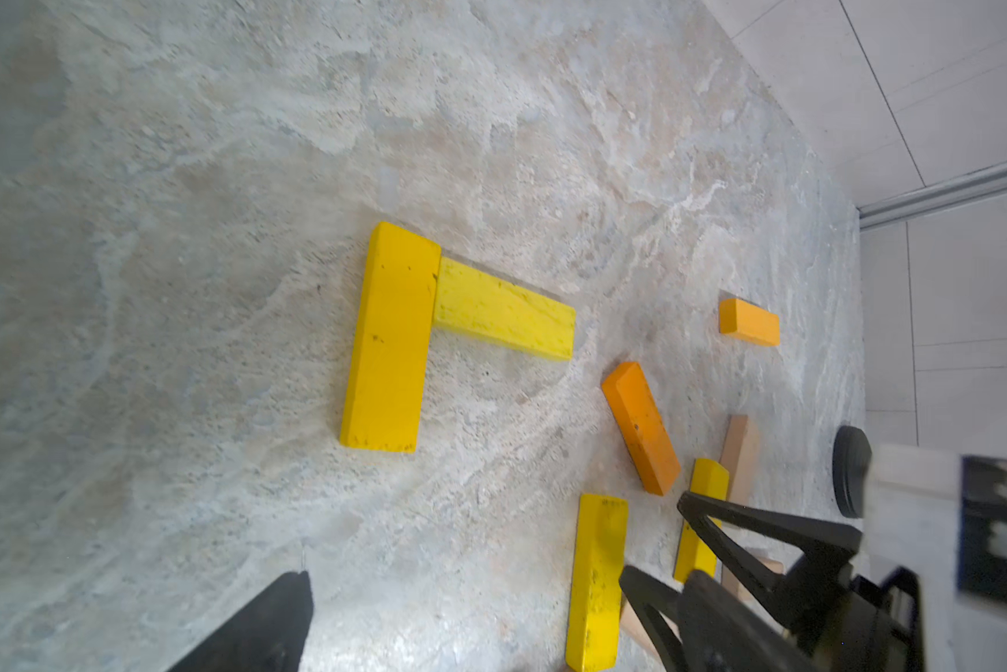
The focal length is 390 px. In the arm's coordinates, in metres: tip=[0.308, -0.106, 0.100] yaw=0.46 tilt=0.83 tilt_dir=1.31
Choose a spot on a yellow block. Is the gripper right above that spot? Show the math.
Yellow block: pixel (403, 256)
Where the gripper would land: (377, 512)
Offset right in the picture ~ 0.002 m
Offset up in the picture ~ 0.101 m
Picture right, in the arm's axes = (cos(yaw), sin(yaw)) = (cos(0.46), sin(0.46)) = (0.896, 0.444)
Picture up, in the arm's axes = (-sin(yaw), cos(yaw)) = (-0.444, 0.896)
Move = offset right * picture right + offset up * picture up = 0.002 * (0.896, 0.444) + 0.101 * (-0.444, 0.896) = (-0.043, 0.091) m
Goal = tip + move = (0.308, -0.106) + (-0.043, 0.091) = (0.265, -0.015) m
Distance to move = sqrt((-0.043)**2 + 0.091**2) = 0.101 m
Lined up (within 0.02 m)? 0.101 >= 0.02, so no
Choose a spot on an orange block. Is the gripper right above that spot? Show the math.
Orange block: pixel (627, 391)
Where the gripper would land: (377, 512)
Offset right in the picture ~ 0.152 m
Offset up in the picture ~ 0.051 m
Picture right, in the arm's axes = (cos(yaw), sin(yaw)) = (cos(0.46), sin(0.46)) = (0.896, 0.444)
Picture up, in the arm's axes = (-sin(yaw), cos(yaw)) = (-0.444, 0.896)
Move = offset right * picture right + offset up * picture up = 0.152 * (0.896, 0.444) + 0.051 * (-0.444, 0.896) = (0.114, 0.113) m
Goal = tip + move = (0.308, -0.106) + (0.114, 0.113) = (0.422, 0.007) m
Distance to move = sqrt(0.114**2 + 0.113**2) = 0.161 m
Lined up (within 0.02 m)? 0.161 >= 0.02, so no
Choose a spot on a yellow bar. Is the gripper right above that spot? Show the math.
Yellow bar: pixel (604, 513)
Where the gripper would land: (377, 512)
Offset right in the picture ~ 0.128 m
Offset up in the picture ~ -0.016 m
Picture right, in the arm's axes = (cos(yaw), sin(yaw)) = (cos(0.46), sin(0.46)) = (0.896, 0.444)
Picture up, in the arm's axes = (-sin(yaw), cos(yaw)) = (-0.444, 0.896)
Move = offset right * picture right + offset up * picture up = 0.128 * (0.896, 0.444) + (-0.016) * (-0.444, 0.896) = (0.122, 0.042) m
Goal = tip + move = (0.308, -0.106) + (0.122, 0.042) = (0.430, -0.064) m
Distance to move = sqrt(0.122**2 + 0.042**2) = 0.129 m
Lined up (within 0.02 m)? 0.129 >= 0.02, so no
